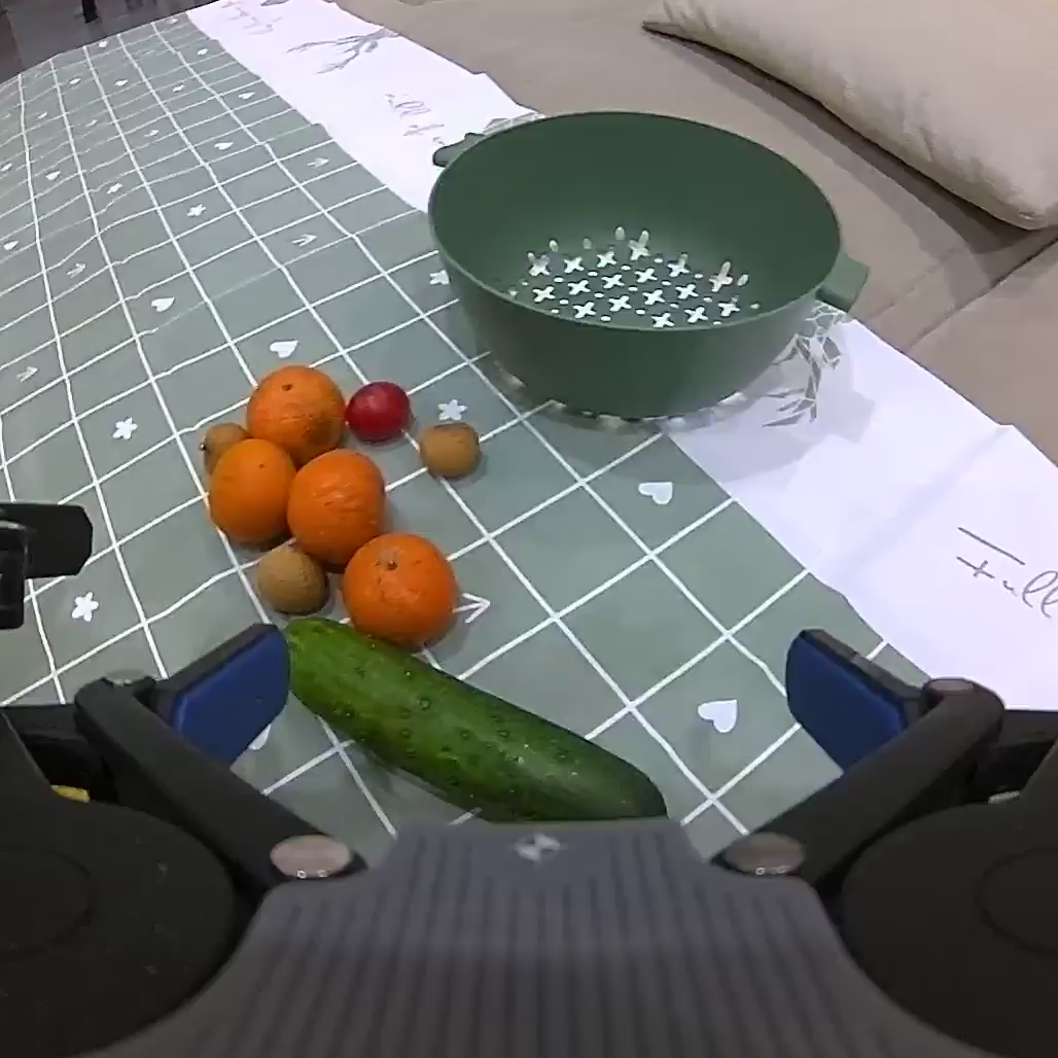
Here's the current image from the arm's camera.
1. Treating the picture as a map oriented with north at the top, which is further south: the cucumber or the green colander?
the cucumber
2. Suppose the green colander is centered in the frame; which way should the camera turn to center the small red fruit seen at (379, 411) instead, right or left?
left
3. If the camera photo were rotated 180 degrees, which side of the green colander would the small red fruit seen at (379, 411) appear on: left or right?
right
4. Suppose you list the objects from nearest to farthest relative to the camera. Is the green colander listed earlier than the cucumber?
no
